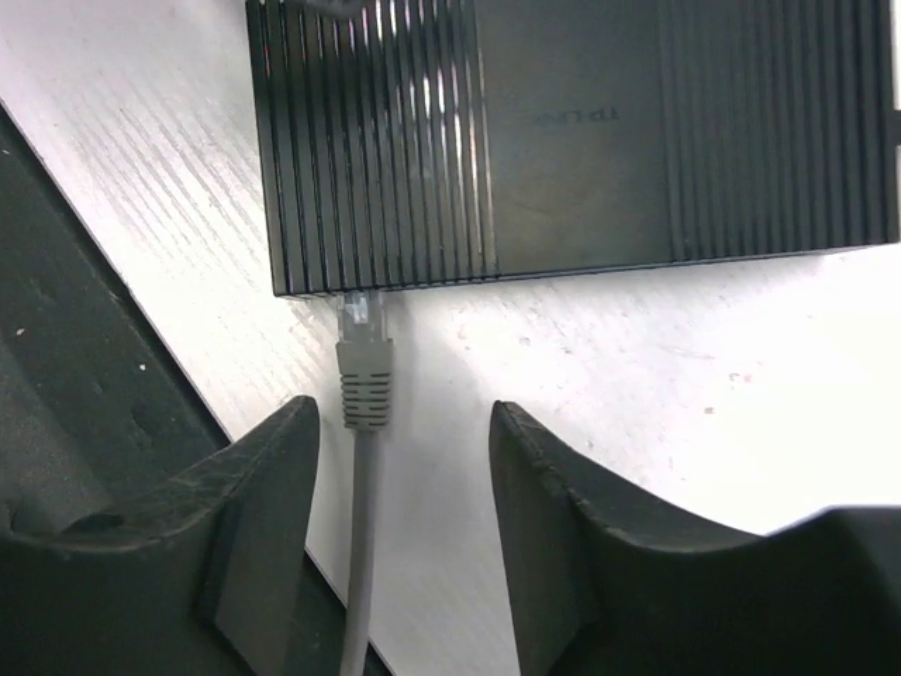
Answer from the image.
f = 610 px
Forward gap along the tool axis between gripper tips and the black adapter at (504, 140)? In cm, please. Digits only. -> 3.6
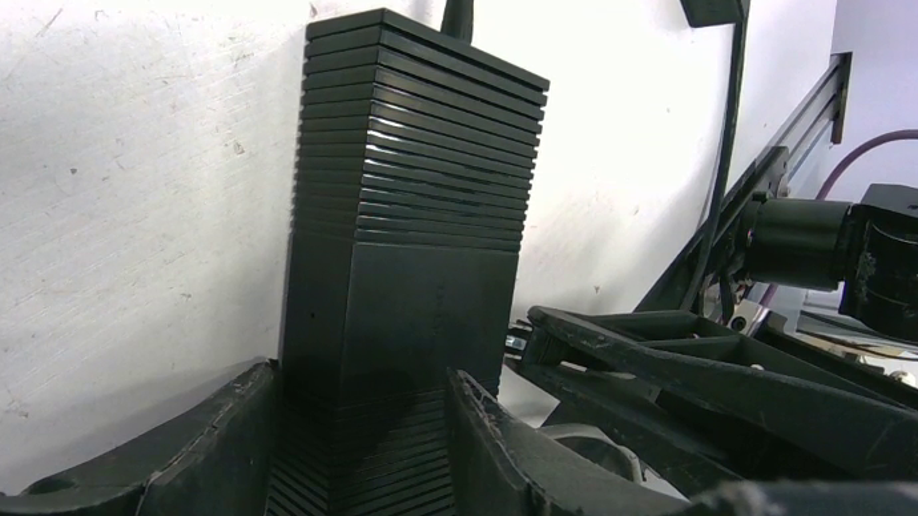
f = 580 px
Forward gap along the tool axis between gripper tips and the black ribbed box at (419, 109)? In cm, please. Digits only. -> 4.1
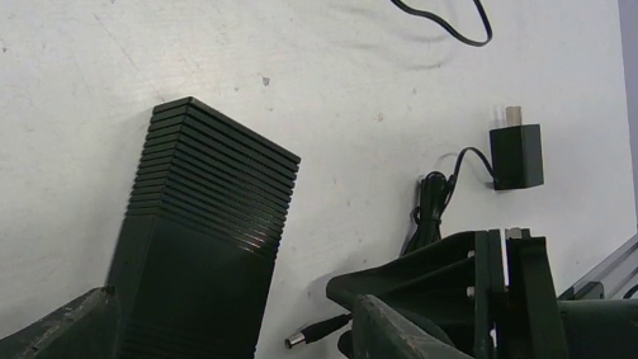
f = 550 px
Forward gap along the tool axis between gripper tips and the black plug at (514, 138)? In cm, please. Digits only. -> 24.4
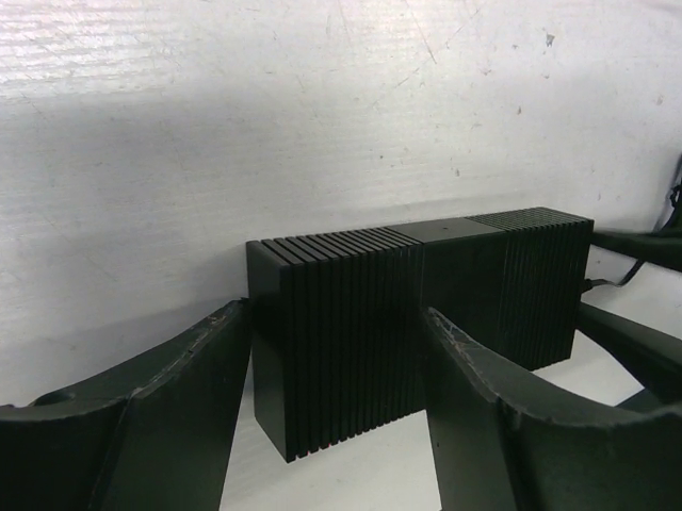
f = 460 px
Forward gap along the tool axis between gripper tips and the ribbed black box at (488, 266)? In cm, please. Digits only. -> 2.3
